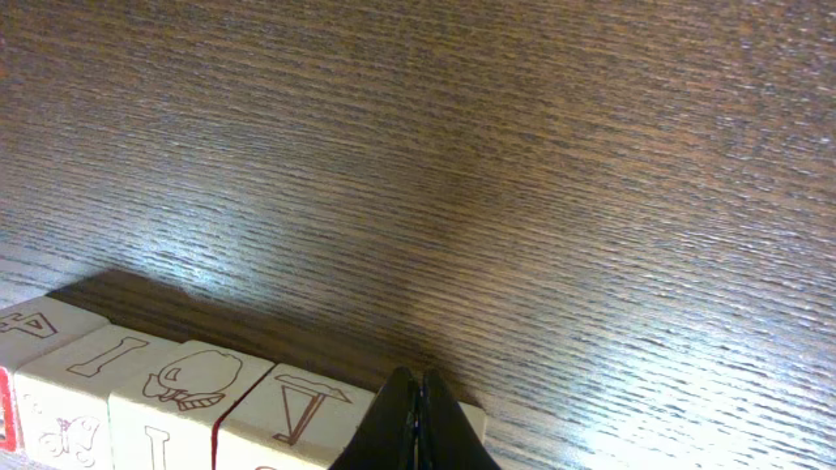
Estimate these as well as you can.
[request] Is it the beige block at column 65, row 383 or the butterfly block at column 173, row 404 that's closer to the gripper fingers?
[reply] The butterfly block
